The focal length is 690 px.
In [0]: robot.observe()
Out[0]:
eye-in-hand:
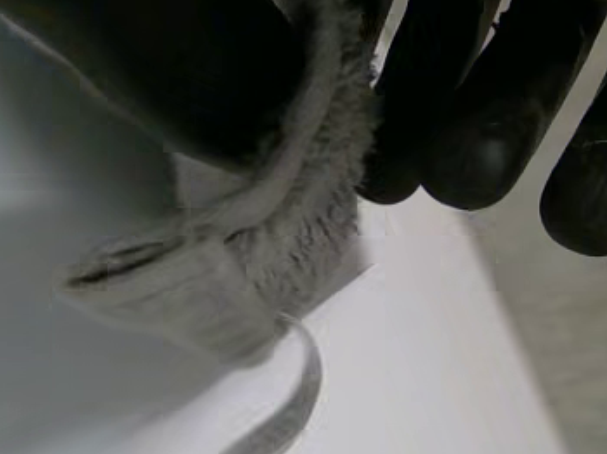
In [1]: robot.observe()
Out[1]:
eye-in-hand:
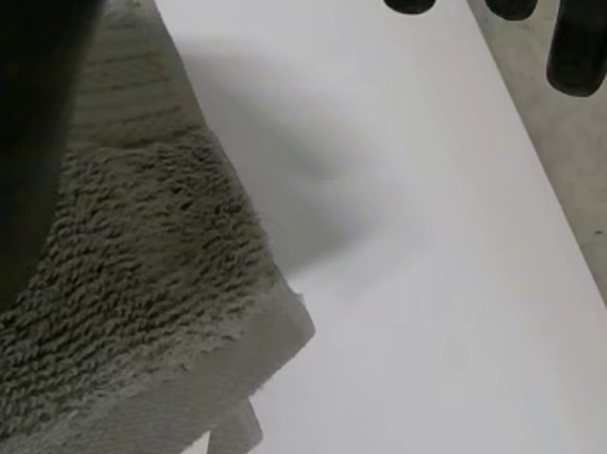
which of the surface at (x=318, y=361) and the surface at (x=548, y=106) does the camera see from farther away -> surface at (x=548, y=106)
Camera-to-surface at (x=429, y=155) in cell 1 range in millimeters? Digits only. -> 359
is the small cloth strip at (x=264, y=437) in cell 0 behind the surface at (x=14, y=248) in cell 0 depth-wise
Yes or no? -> Yes
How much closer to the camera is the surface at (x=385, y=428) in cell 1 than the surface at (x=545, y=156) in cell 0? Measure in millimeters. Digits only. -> 402
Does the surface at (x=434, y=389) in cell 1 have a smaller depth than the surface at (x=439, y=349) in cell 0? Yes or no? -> Yes
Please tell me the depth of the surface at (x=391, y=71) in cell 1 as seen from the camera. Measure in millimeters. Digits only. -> 372
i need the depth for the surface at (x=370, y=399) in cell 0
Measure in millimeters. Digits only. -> 419
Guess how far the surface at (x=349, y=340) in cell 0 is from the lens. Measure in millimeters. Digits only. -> 427
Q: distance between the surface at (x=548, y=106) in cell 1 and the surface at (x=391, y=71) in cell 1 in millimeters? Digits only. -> 201
